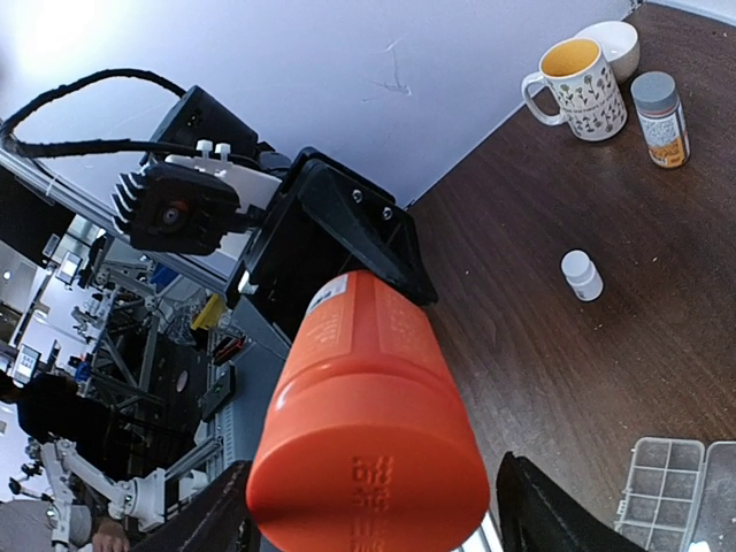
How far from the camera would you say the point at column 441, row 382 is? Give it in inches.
Its depth is about 3.4 in.
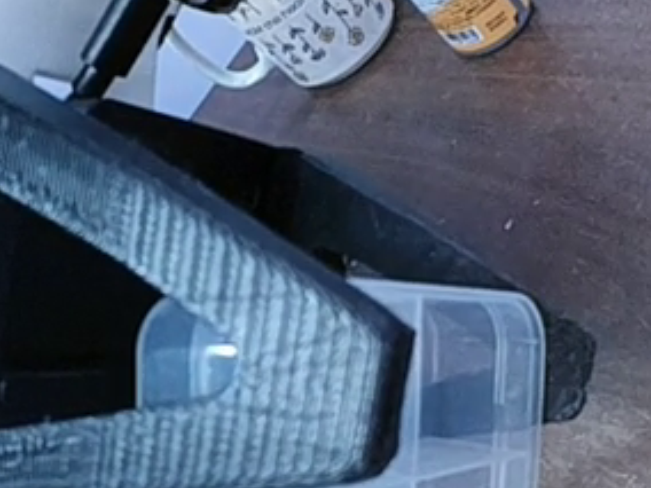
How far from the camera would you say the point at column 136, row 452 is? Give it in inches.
Its depth is about 2.9 in.
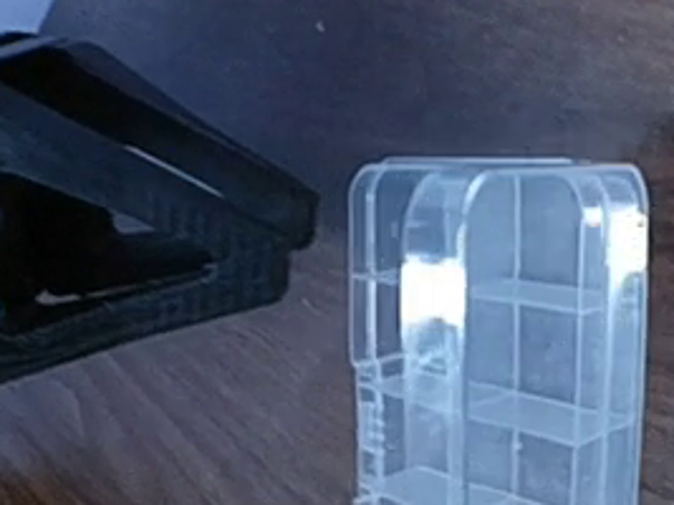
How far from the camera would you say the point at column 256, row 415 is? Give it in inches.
Its depth is about 11.4 in.
